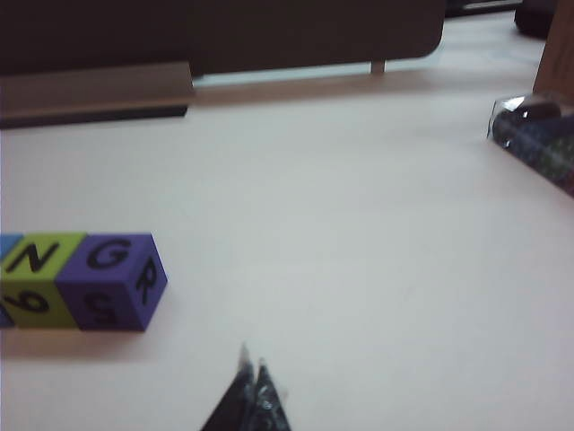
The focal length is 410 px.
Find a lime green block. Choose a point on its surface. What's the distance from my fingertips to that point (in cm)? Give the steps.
Where the fingertips would meet: pixel (254, 373), depth ≈ 9.6 cm
Lime green block: pixel (32, 301), depth ≈ 28.8 cm
Forward = object depth - fingertip depth = 28.8 - 9.6 = 19.2 cm
Right of the fingertips ≈ -17.4 cm
Down from the fingertips ≈ 2.4 cm
Distance = √(forward² + right² + down²) = √(19.2² + (-17.4)² + 2.4²) = 26.0 cm
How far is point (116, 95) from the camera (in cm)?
69.7
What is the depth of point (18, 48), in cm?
68.2
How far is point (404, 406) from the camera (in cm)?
24.0
